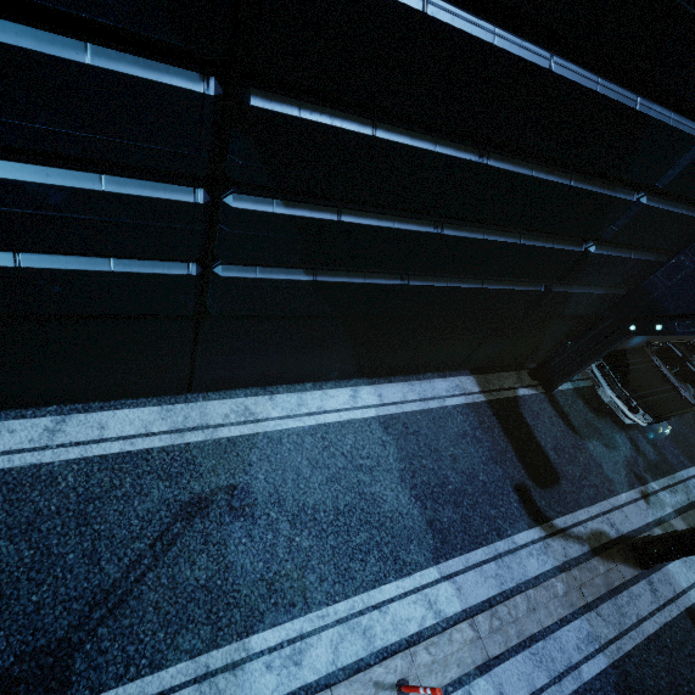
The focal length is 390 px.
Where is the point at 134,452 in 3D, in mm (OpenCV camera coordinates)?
(-3210, 1583, 5818)

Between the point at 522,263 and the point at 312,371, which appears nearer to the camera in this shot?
the point at 522,263

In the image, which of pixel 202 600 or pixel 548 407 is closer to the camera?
pixel 202 600

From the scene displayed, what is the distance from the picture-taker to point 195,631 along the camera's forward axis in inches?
190

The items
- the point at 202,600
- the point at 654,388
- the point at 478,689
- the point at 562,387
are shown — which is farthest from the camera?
the point at 562,387

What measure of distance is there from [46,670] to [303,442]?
13.6ft

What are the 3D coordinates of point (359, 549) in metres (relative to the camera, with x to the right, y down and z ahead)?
(0.19, 3.22, 6.15)

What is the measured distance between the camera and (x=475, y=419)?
8.82m

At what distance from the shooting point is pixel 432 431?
26.8 ft

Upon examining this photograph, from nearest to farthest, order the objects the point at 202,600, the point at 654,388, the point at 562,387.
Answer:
the point at 202,600
the point at 654,388
the point at 562,387

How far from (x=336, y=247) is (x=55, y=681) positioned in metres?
5.72

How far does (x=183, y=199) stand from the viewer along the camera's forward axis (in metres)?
3.60

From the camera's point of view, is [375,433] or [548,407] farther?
[548,407]

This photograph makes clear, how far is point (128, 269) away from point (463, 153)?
373 cm

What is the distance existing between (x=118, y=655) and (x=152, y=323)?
3.93 metres

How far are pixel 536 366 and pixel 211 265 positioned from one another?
29.1 feet

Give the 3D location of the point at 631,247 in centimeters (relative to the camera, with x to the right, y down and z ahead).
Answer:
(522, -183, 725)

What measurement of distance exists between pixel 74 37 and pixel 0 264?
2117mm

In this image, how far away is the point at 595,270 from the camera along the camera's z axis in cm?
719

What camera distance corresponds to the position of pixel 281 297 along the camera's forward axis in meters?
5.10

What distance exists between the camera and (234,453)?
6358 millimetres

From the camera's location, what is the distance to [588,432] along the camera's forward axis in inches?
393

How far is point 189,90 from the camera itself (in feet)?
9.61
